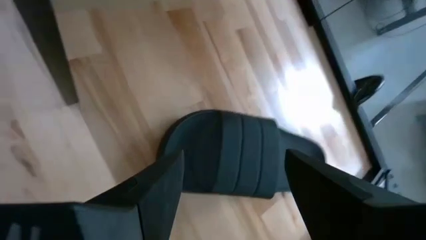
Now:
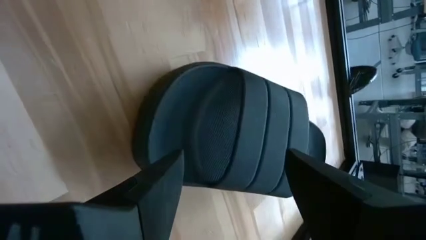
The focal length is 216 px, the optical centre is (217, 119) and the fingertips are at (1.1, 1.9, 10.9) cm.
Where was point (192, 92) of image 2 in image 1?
[189, 132]
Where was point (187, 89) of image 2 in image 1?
[185, 131]
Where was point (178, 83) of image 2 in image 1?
[179, 128]
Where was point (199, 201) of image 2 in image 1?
[209, 205]
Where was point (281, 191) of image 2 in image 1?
[262, 192]
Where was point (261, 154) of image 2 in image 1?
[239, 166]
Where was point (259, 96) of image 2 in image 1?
[234, 129]
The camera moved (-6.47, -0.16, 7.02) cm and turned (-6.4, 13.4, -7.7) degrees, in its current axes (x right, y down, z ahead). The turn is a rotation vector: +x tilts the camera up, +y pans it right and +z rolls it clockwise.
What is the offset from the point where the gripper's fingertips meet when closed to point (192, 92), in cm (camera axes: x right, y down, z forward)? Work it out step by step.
In image 1: (189, 132)
Lens distortion: small
Corrected for the turn = (189, 132) rotated by (6.4, -13.4, 7.7) degrees = (135, 100)
Disparity in x = 135 - 192 = -57 px
Pixels from centre = 135 - 217 = -82 px
Depth = (focal length × move right - pixels from centre × move ahead) / disparity = (216 × (-6.47) - (-82) × 7.02) / (-57) = (-1397.52 - (-575.64)) / (-57) = -821.88 / (-57) = 14.4 cm
Right of the camera = (x - centre x) × depth / focal length = (192 - 217) × 14.4 / 216 = -1.7 cm
Down from the camera = (y - centre y) × depth / focal length = (92 - 119) × 14.4 / 216 = -1.8 cm
From the fingertips = (right, down, depth) - fingertips = (-1.7, -1.8, 14.4) - (1.1, 1.9, 10.9) = (-2.8, -3.7, 3.5) cm
Is that point where the fingertips would close? no
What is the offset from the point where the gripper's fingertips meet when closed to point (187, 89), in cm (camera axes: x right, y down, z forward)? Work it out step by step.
In image 1: (185, 131)
Lens distortion: small
Corrected for the turn = (185, 131) rotated by (6.4, -13.4, 7.7) degrees = (131, 99)
Disparity in x = 131 - 187 = -56 px
Pixels from centre = 131 - 217 = -86 px
Depth = (focal length × move right - pixels from centre × move ahead) / disparity = (216 × (-6.47) - (-86) × 7.02) / (-56) = (-1397.52 - (-603.72)) / (-56) = -793.8 / (-56) = 14.2 cm
Right of the camera = (x - centre x) × depth / focal length = (187 - 217) × 14.2 / 216 = -2.0 cm
Down from the camera = (y - centre y) × depth / focal length = (89 - 119) × 14.2 / 216 = -2.0 cm
From the fingertips = (right, down, depth) - fingertips = (-2.0, -2.0, 14.2) - (1.1, 1.9, 10.9) = (-3.1, -3.9, 3.3) cm
Is that point where the fingertips would close? no
